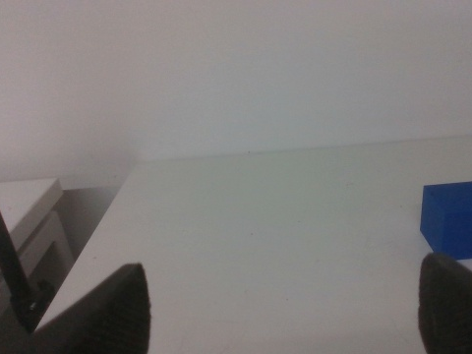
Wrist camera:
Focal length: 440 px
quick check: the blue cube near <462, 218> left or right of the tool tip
right
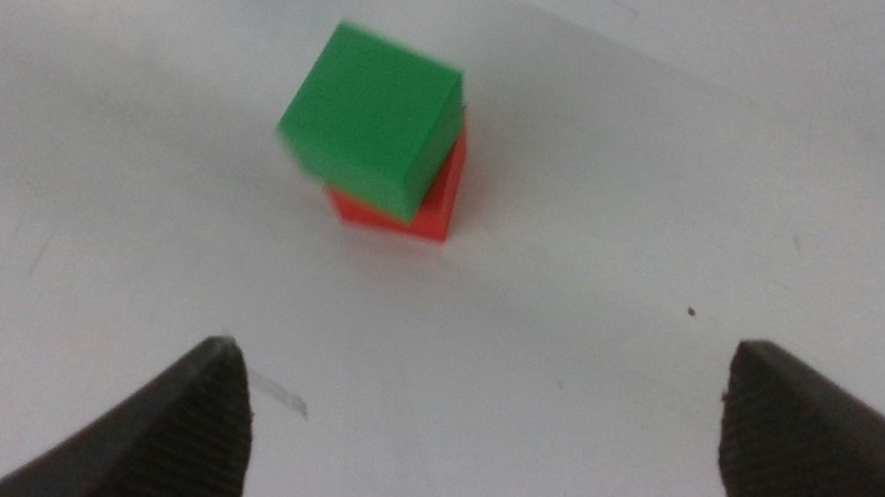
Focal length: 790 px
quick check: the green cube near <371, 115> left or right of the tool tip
left
